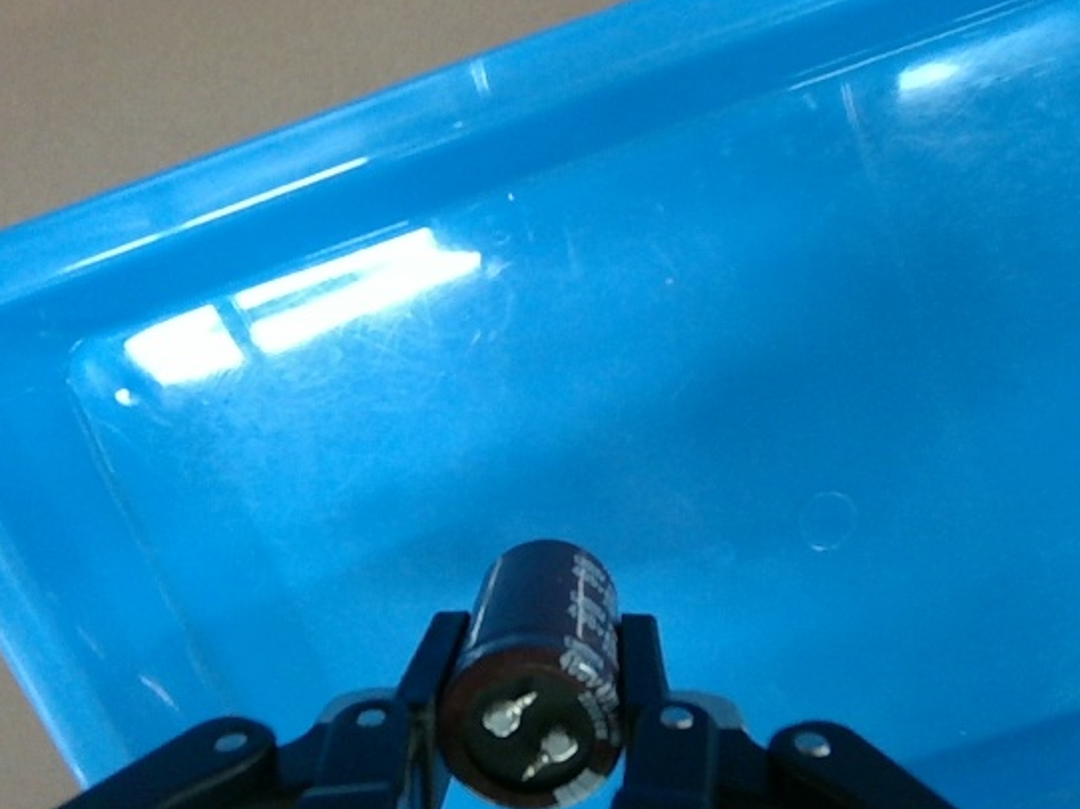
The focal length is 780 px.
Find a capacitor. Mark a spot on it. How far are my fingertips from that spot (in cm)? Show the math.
Where the fingertips would meet: pixel (541, 685), depth: about 16.4 cm
Capacitor: pixel (546, 620), depth: about 12.6 cm
Ahead = object depth - fingertip depth = 12.6 - 16.4 = -3.8 cm
Right of the fingertips: about 0.3 cm
Down from the fingertips: about -2.5 cm
Distance = sqrt(ahead^2 + right^2 + down^2) = sqrt((-3.8)^2 + 0.3^2 + (-2.5)^2) = 4.6 cm
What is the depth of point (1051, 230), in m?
0.19
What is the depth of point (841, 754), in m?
0.11
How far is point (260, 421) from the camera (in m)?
0.19
